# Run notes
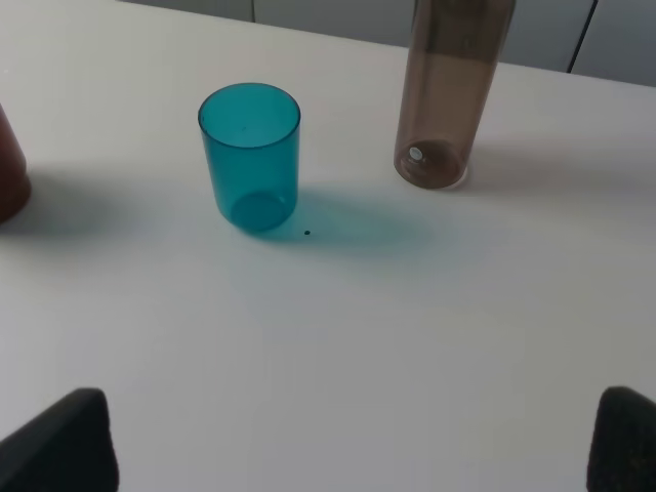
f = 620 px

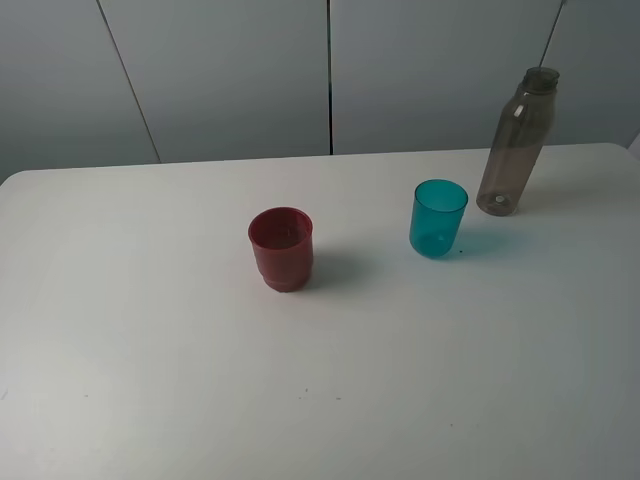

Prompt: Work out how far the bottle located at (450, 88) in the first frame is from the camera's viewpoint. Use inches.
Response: 17.6

